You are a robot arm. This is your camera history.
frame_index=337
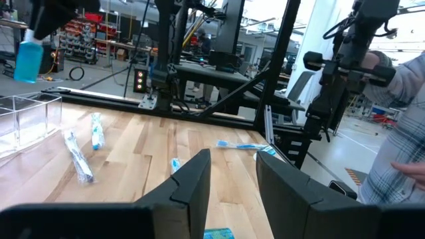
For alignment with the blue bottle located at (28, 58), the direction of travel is left.
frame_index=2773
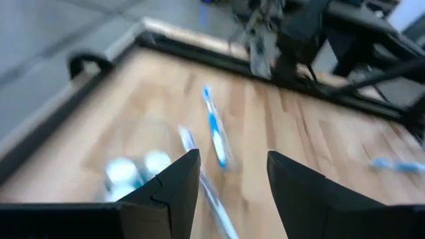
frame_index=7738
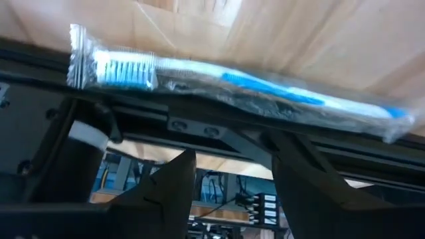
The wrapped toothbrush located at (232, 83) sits 4.0 cm from the gripper's fingertips.
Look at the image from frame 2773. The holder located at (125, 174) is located 11.2 cm from the end effector's fingertips.
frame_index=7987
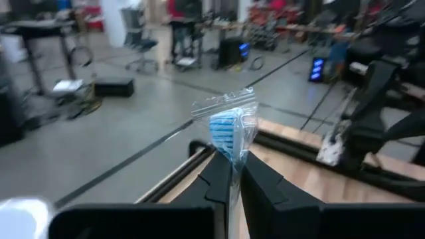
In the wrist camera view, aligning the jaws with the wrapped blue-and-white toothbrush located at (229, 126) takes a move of 0.3 cm to the left and 1.9 cm up.
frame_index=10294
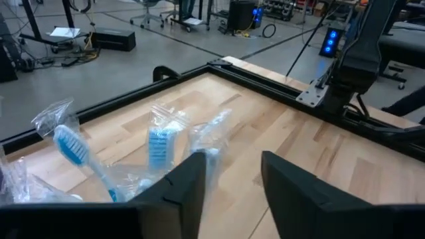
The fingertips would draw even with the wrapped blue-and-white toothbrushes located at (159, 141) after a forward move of 6.1 cm.
